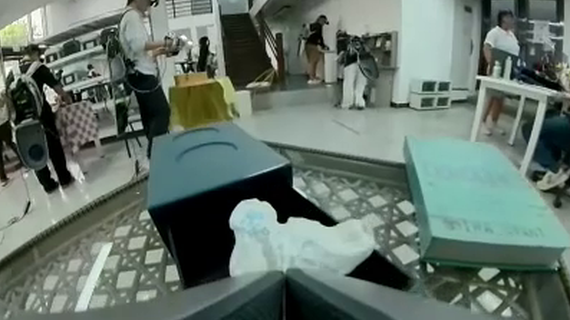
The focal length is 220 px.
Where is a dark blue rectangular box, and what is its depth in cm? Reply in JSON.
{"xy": [216, 181], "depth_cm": 20.4}
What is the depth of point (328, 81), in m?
5.057
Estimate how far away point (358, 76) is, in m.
3.339
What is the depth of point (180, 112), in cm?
211.6
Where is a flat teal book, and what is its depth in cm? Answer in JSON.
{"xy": [478, 197], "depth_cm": 20.9}
